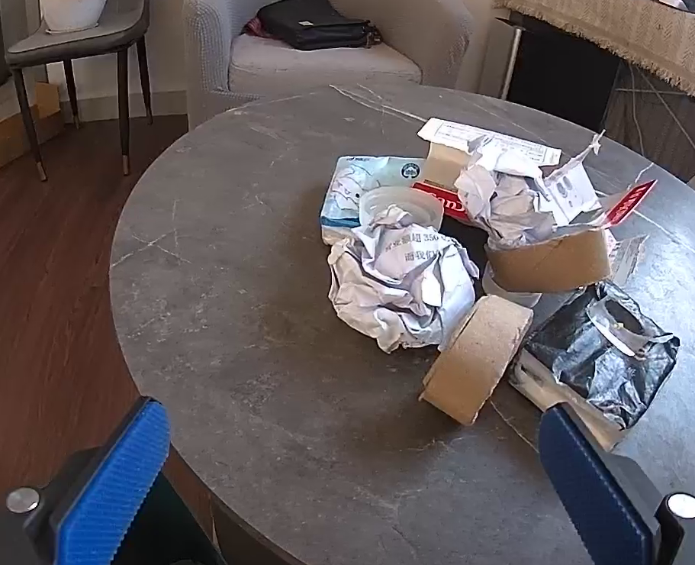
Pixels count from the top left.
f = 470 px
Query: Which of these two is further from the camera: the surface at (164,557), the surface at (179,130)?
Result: The surface at (179,130) is farther.
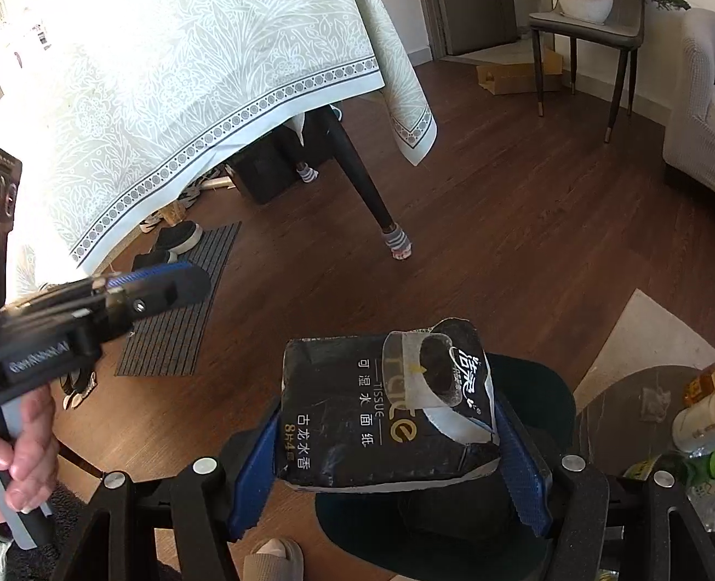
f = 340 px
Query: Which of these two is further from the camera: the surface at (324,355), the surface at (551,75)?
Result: The surface at (551,75) is farther.
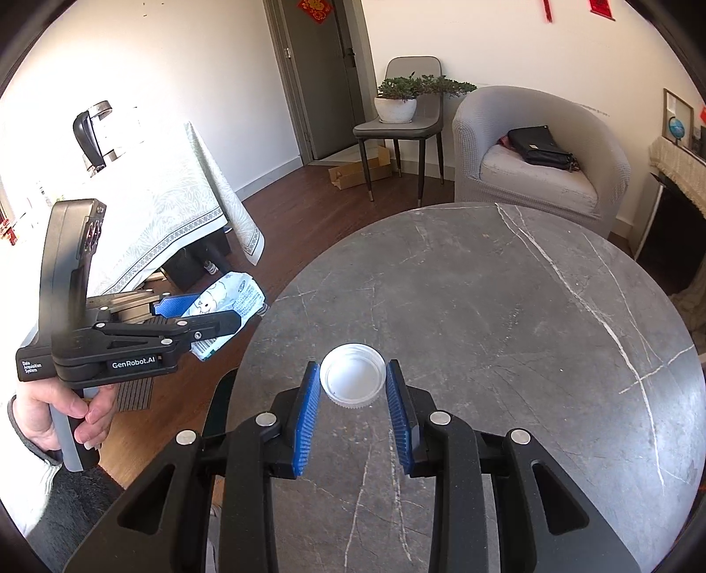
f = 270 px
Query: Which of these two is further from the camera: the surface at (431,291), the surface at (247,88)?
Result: The surface at (247,88) is farther.
